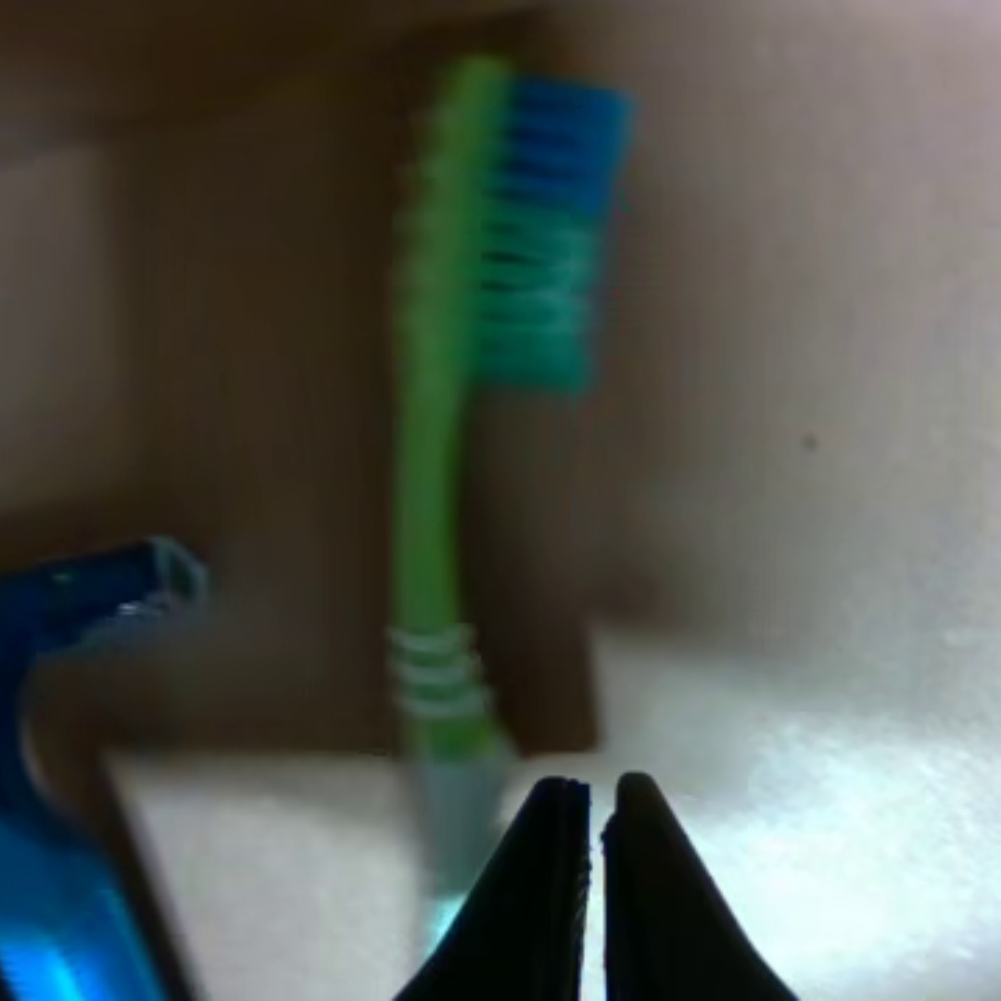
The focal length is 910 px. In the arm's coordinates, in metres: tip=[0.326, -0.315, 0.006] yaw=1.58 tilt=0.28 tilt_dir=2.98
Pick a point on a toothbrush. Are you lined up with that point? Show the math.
Toothbrush: pixel (524, 140)
Where the gripper would land: (564, 763)
Error right in the picture ≈ -0.004 m
Error up in the picture ≈ 0.069 m
Picture right, in the arm's axes = (cos(yaw), sin(yaw)) = (cos(1.58), sin(1.58)) = (-0.009, 1.000)
Picture up, in the arm's axes = (-sin(yaw), cos(yaw)) = (-1.000, -0.009)
Move = error right × picture right + error up × picture up = -0.004 × (-0.009, 1.000) + 0.069 × (-1.000, -0.009) = (-0.069, -0.005) m
New position = tip + move = (0.326, -0.315) + (-0.069, -0.005) = (0.257, -0.320) m
Length of the move = √((-0.069)² + (-0.005)²) = 0.069 m
Lined up (within 0.02 m)? 0.069 ≥ 0.02, so no
